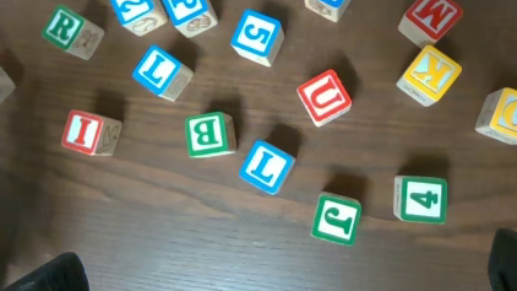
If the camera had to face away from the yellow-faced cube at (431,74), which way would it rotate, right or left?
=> left
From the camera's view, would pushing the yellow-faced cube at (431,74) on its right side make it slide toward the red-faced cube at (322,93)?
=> yes
